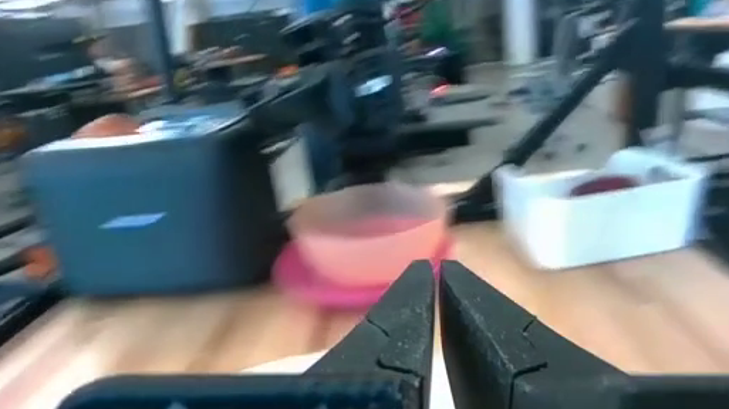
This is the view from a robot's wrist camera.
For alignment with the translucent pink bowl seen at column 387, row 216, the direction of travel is left.
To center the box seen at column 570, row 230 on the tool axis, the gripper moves 17.3 centimeters right and 13.9 centimeters down.
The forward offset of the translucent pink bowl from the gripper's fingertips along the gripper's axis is 40.8 centimeters.
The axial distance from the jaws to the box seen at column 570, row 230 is 34.3 centimeters.
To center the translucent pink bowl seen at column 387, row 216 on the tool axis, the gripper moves 1.9 centimeters left and 15.0 centimeters down.
